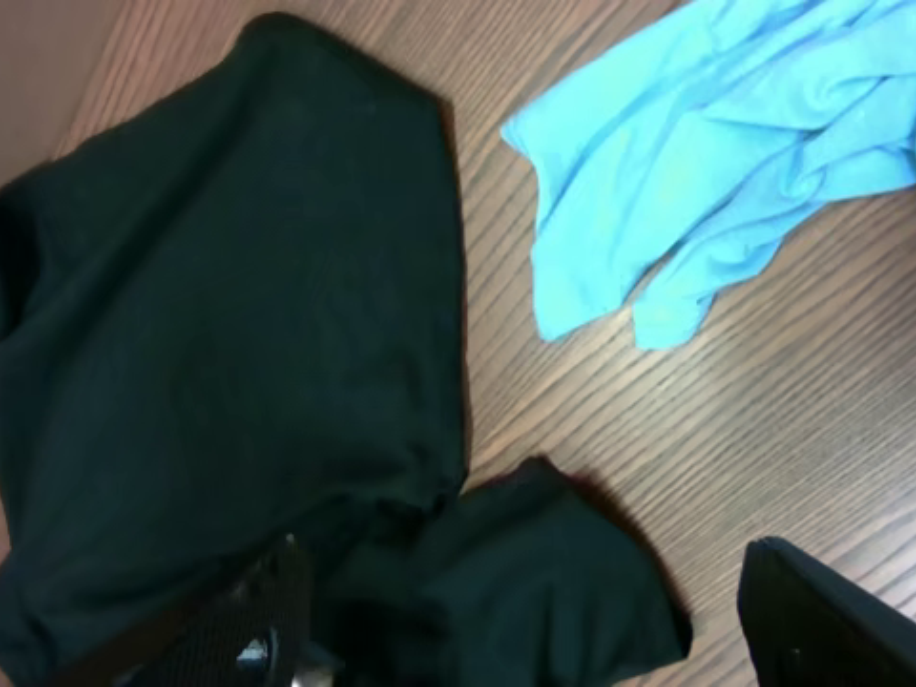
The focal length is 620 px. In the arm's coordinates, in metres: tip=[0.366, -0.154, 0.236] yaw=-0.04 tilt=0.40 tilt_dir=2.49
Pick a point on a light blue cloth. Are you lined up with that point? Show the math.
Light blue cloth: pixel (771, 107)
Where the gripper would land: (675, 323)
Offset right in the picture ~ 0.036 m
Offset up in the picture ~ 0.097 m
Picture right, in the arm's axes = (cos(yaw), sin(yaw)) = (cos(-0.04), sin(-0.04)) = (0.999, -0.040)
Picture up, in the arm's axes = (-sin(yaw), cos(yaw)) = (0.040, 0.999)
Move = offset right * picture right + offset up * picture up = 0.036 * (0.999, -0.040) + 0.097 * (0.040, 0.999) = (0.040, 0.095) m
New position = tip + move = (0.366, -0.154) + (0.040, 0.095) = (0.406, -0.059) m
Distance to move = sqrt(0.040**2 + 0.095**2) = 0.103 m
Lined up (within 0.02 m)? 0.103 >= 0.02, so no
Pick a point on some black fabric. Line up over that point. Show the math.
Black fabric: pixel (216, 378)
Where the gripper would land: (675, 323)
Offset right in the picture ~ -0.318 m
Offset up in the picture ~ -0.065 m
Picture right, in the arm's axes = (cos(yaw), sin(yaw)) = (cos(-0.04), sin(-0.04)) = (0.999, -0.040)
Picture up, in the arm's axes = (-sin(yaw), cos(yaw)) = (0.040, 0.999)
Move = offset right * picture right + offset up * picture up = -0.318 * (0.999, -0.040) + (-0.065) * (0.040, 0.999) = (-0.320, -0.052) m
New position = tip + move = (0.366, -0.154) + (-0.320, -0.052) = (0.046, -0.206) m
Distance to move = sqrt((-0.320)**2 + (-0.052)**2) = 0.324 m
Lined up before moving (within 0.02 m)? 0.324 >= 0.02, so no
